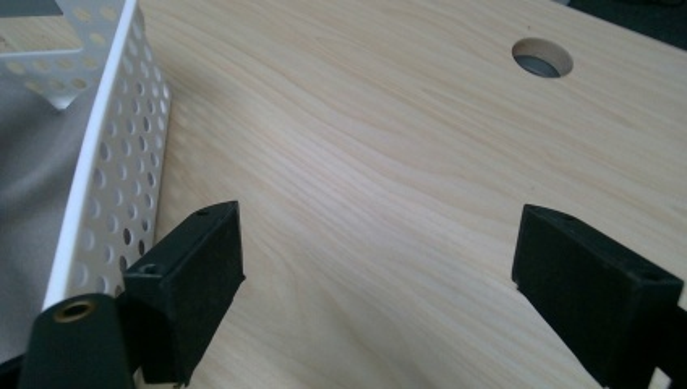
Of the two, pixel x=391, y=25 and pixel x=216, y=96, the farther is pixel x=391, y=25.
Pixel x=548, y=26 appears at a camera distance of 0.31 meters.
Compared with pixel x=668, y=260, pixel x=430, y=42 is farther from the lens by 0.09 meters.
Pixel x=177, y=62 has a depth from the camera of 0.27 meters.
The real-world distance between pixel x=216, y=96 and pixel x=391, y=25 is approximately 0.16 meters.
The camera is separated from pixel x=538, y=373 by 0.17 meters.
